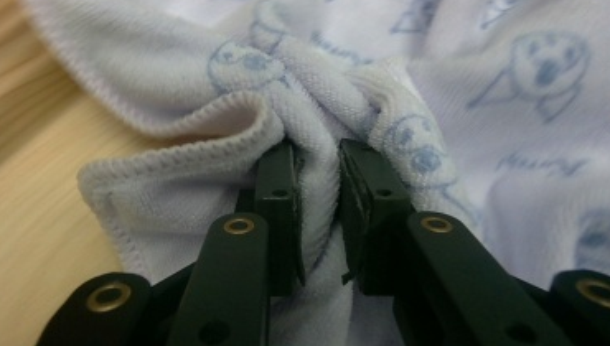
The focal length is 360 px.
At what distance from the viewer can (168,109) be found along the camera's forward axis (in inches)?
3.90

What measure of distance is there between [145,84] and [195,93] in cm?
1.4

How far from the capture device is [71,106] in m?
0.108

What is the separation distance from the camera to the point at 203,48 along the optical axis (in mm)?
100

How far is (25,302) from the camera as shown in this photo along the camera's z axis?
0.090 meters

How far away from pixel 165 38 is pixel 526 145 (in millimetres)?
118

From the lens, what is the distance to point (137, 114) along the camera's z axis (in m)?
0.098

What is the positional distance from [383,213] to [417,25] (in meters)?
0.089

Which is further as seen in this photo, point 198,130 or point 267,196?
point 198,130

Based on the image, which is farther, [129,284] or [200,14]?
[200,14]

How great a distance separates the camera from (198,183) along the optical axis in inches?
3.76

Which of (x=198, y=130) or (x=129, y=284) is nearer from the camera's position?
(x=129, y=284)

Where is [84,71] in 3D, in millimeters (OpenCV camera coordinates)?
(-61, -28, 97)

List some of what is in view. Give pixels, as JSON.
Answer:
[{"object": "cloth", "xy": [470, 53]}]

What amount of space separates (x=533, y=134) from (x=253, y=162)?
94mm

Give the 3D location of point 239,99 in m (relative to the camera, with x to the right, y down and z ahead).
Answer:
(-0.017, -0.019, 0.094)

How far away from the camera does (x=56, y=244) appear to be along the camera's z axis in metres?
0.096

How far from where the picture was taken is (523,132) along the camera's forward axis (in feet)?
0.396
